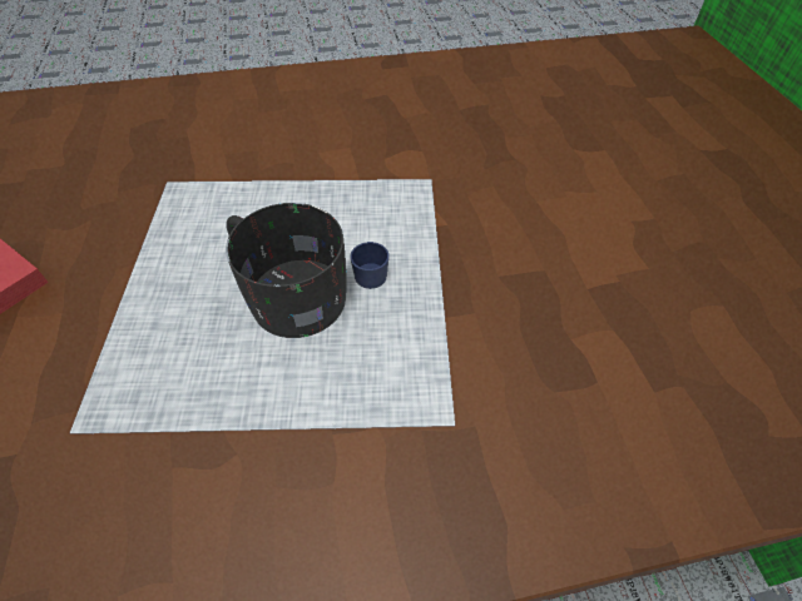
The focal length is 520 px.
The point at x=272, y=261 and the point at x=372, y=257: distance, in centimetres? 9.9 cm
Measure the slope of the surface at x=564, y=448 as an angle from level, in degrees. 0 deg
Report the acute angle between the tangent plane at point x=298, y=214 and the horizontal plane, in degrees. 89 deg
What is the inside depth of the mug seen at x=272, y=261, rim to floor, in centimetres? 7.2 cm
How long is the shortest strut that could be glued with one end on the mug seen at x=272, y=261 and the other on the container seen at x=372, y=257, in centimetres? 0.8 cm
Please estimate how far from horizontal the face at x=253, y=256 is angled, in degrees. 87 deg
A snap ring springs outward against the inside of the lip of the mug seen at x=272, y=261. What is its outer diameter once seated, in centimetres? 9.6 cm
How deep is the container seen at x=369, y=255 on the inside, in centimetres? 2.7 cm
